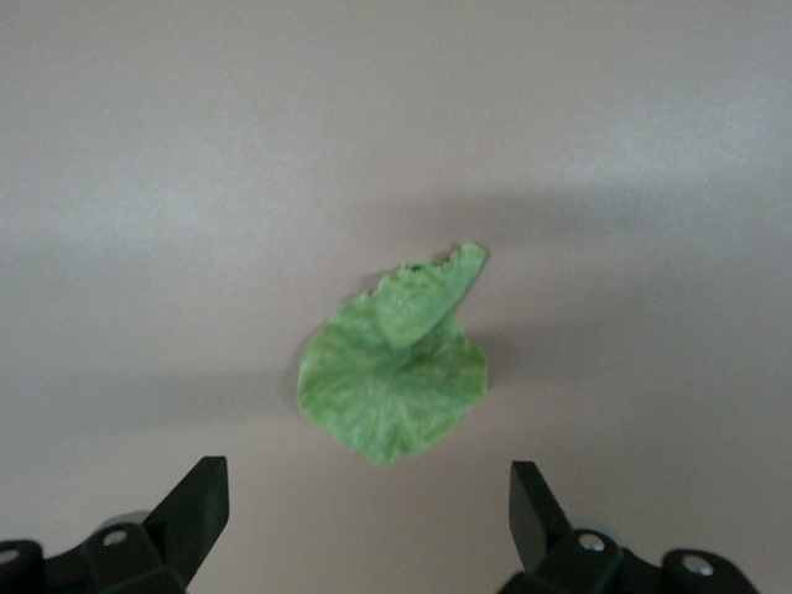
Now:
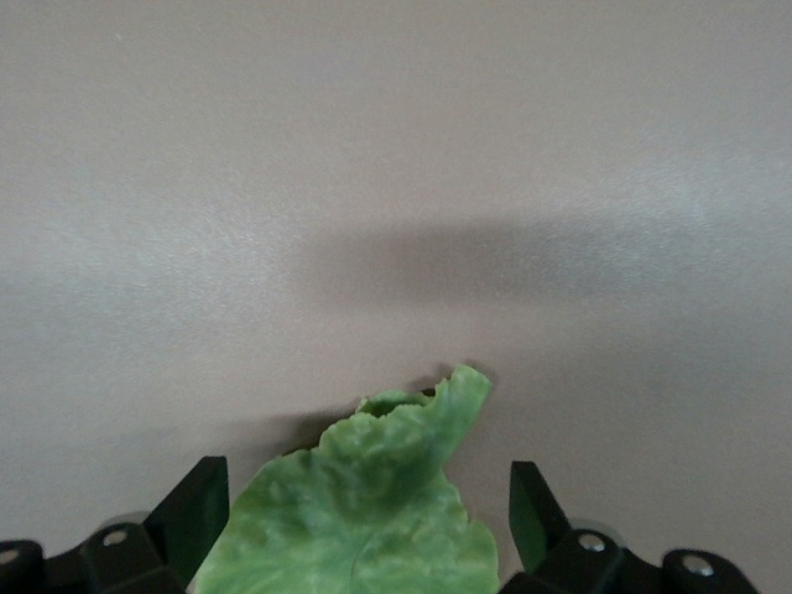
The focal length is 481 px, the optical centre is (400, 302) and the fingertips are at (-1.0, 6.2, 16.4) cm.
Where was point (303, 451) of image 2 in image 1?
[366, 295]
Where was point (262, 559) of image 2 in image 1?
[339, 365]
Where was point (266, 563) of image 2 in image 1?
[341, 368]
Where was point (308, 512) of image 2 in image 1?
[367, 337]
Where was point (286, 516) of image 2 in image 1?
[353, 338]
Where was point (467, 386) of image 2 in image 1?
[471, 255]
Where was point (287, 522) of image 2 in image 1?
[354, 343]
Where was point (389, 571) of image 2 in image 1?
[418, 375]
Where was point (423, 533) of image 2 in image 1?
[440, 353]
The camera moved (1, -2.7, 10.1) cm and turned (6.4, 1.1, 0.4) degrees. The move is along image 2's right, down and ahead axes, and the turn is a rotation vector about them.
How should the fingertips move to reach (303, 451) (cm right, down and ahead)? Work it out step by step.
In image 1: (366, 295)
Lens distortion: small
With the camera's turn undone = (366, 295) rotated by (-6.4, -1.1, -0.4) degrees = (357, 349)
Disparity in y = 349 - 451 = -102 px
Pixels from centre = 349 - 302 = 47 px
Depth = (focal length * move down - pixels from centre * move ahead) / disparity = (481 * (-2.7) - 47 * 10.1) / (-102) = (-1298.7 - 474.7) / (-102) = -1773.4 / (-102) = 17.4 cm
Right of the camera = (x - centre x) * depth / focal length = (303 - 400) * 17.4 / 481 = -3.5 cm
Down from the camera = (y - centre y) * depth / focal length = (451 - 302) * 17.4 / 481 = 5.4 cm
From the fingertips = (right, down, depth) - fingertips = (-3.5, 5.4, 17.4) - (-1.0, 6.2, 16.4) = (-2.5, -0.8, 1.0) cm
Between the fingers? maybe
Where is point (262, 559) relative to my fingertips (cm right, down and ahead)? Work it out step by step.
In image 1: (339, 365)
Lens distortion: small
With the camera's turn undone = (339, 365) rotated by (-6.4, -1.1, -0.4) degrees = (329, 421)
Disparity in y = 421 - 559 = -138 px
Pixels from centre = 421 - 302 = 119 px
Depth = (focal length * move down - pixels from centre * move ahead) / disparity = (481 * (-2.7) - 119 * 10.1) / (-138) = (-1298.7 - 1201.9) / (-138) = -2500.6 / (-138) = 18.1 cm
Right of the camera = (x - centre x) * depth / focal length = (262 - 400) * 18.1 / 481 = -5.2 cm
Down from the camera = (y - centre y) * depth / focal length = (559 - 302) * 18.1 / 481 = 9.7 cm
From the fingertips = (right, down, depth) - fingertips = (-5.2, 9.7, 18.1) - (-1.0, 6.2, 16.4) = (-4.2, 3.5, 1.7) cm
Between the fingers? no
